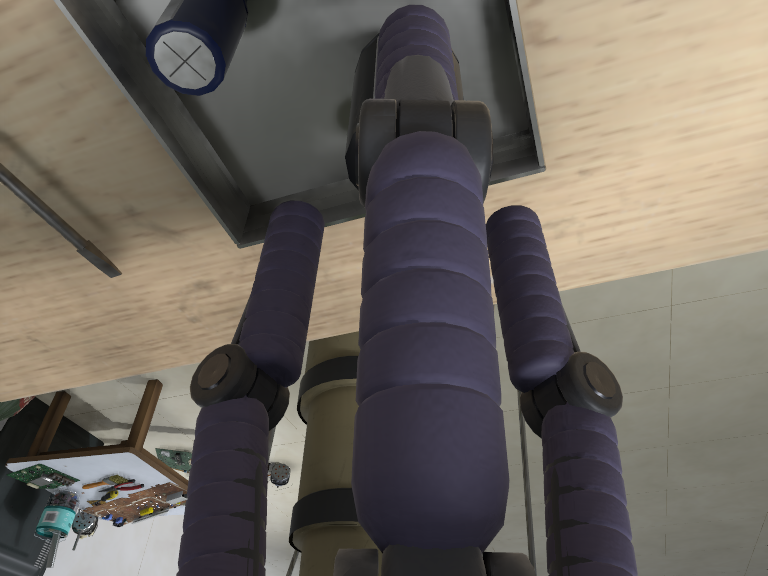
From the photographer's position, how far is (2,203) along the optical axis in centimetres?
20.7

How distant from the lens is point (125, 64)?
0.150m

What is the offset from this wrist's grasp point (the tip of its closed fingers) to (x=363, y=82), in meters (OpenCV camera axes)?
(-0.010, -0.032, 0.015)

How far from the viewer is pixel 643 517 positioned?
251.4cm

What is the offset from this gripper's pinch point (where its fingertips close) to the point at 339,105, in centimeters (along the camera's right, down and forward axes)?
(-1.9, -3.5, 4.3)

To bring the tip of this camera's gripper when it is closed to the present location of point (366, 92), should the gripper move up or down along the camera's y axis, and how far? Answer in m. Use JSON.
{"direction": "up", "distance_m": 0.027}

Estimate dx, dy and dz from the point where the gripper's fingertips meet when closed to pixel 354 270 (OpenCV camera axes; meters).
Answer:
(-0.017, 0.013, 0.099)

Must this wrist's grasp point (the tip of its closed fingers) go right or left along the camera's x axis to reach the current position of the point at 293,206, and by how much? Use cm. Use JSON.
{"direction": "left", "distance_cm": 2.8}

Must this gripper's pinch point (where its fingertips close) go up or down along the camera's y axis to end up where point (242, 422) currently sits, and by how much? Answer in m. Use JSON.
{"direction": "down", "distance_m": 0.044}

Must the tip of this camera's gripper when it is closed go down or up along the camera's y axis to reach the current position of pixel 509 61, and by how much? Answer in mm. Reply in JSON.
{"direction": "up", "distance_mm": 44}

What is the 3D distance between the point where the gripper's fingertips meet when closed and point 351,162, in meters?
0.018

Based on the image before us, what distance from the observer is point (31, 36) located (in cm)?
16.1

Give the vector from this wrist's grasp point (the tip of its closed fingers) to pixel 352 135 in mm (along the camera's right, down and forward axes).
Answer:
(-13, -15, 2)

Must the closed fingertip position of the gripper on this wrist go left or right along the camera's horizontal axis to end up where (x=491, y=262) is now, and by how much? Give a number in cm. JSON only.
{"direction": "right", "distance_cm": 2.1}

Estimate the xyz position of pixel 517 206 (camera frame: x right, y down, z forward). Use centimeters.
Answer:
(3.3, -2.0, 14.3)

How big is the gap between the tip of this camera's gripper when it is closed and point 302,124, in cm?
6.4

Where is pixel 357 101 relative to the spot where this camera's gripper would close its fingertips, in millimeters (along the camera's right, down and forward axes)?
(-12, -26, 11)

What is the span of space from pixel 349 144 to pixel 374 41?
0.039 meters
